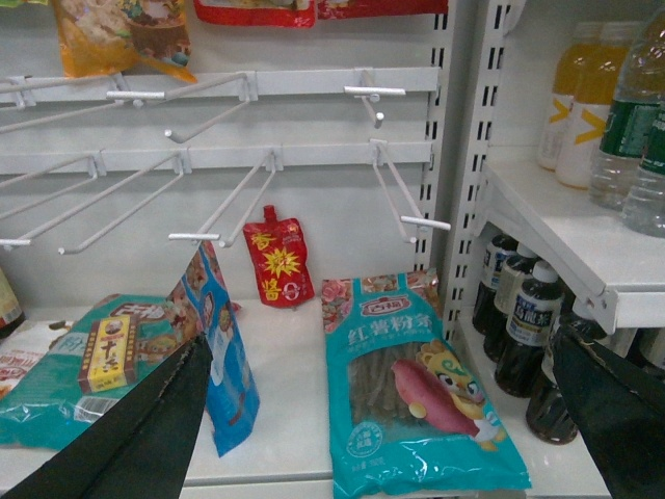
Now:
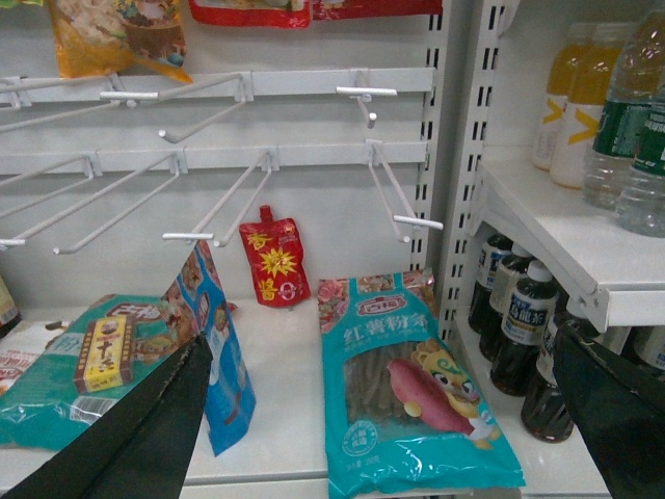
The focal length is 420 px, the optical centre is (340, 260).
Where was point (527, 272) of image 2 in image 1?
[532, 273]
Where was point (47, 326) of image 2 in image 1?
[51, 326]
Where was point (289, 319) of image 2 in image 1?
[293, 319]
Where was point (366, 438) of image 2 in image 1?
[371, 439]
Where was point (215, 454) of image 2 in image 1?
[219, 455]
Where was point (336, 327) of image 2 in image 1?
[339, 328]
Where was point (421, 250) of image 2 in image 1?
[425, 250]
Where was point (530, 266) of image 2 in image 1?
[535, 267]
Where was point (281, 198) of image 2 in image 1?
[285, 197]
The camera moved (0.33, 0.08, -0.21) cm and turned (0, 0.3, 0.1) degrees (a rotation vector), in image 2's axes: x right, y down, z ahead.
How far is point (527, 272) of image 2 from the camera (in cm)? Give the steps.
In image 1: (532, 273)
Lens distortion: small
Corrected for the turn = (532, 273) rotated by (0, -0.3, -0.1) degrees = (529, 273)
Parallax in x = 529 - 527 = 2 px, too small to triangulate
Depth by eye ≈ 55.1 cm
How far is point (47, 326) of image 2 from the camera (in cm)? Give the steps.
In image 1: (51, 326)
Lens distortion: small
Corrected for the turn = (51, 326) rotated by (0, -0.3, -0.1) degrees = (48, 327)
Parallax in x = 48 - 47 = 1 px, too small to triangulate
Depth by eye ≈ 68.1 cm
